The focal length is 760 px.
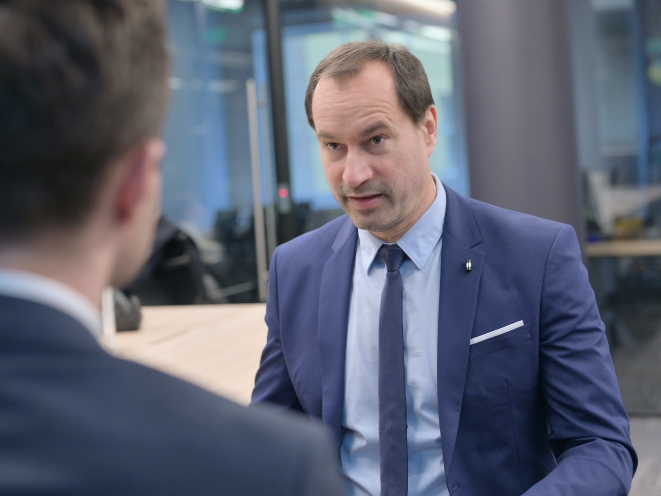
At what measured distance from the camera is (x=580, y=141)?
4490 mm

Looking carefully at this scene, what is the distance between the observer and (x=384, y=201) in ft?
4.87

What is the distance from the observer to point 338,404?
4.75 ft

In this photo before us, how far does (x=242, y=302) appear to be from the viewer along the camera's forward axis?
4929 millimetres

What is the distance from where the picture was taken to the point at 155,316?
122 inches

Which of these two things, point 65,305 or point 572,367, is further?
point 572,367

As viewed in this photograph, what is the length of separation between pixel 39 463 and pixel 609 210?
14.6 feet

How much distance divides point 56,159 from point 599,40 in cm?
443

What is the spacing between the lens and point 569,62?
3642 millimetres

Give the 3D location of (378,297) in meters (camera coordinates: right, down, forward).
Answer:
(0.10, 0.10, 1.52)

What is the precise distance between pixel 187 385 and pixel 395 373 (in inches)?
35.9

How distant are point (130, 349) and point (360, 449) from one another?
124 centimetres

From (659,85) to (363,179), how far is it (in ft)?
11.3

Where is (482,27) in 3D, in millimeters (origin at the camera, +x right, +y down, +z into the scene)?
(689, -999, 3489)

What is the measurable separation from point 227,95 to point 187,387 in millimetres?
4623

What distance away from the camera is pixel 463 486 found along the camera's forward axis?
133 centimetres

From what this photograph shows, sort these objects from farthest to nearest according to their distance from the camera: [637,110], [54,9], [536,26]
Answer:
[637,110] → [536,26] → [54,9]

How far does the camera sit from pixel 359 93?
1.49 m

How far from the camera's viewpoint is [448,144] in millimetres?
4566

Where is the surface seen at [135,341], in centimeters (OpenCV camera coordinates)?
(-67, 32, 257)

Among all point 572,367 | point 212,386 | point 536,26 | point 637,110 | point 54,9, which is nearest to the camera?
point 54,9

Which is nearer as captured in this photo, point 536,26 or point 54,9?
point 54,9
